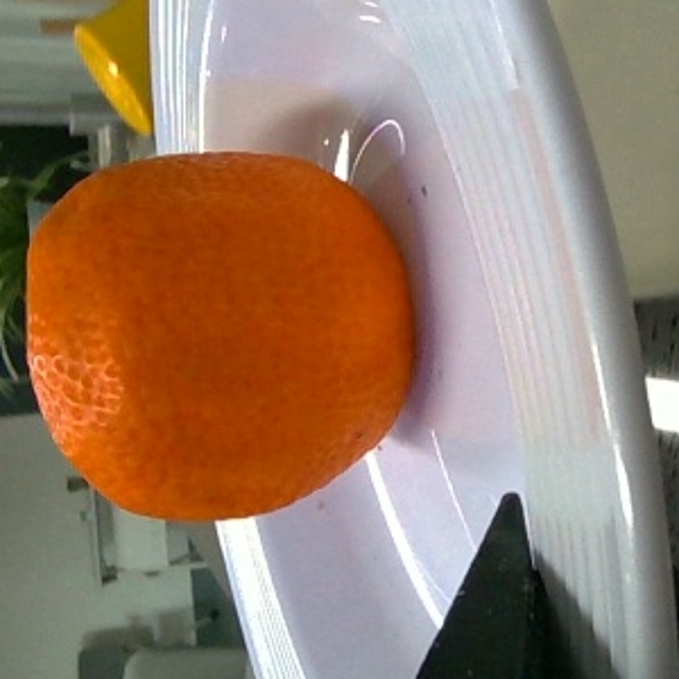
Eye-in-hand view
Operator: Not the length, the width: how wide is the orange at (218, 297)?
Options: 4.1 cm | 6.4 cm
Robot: 6.4 cm
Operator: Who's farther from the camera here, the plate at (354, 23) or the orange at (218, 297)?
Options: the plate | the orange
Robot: the plate
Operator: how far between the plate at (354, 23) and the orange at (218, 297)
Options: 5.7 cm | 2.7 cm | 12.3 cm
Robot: 5.7 cm
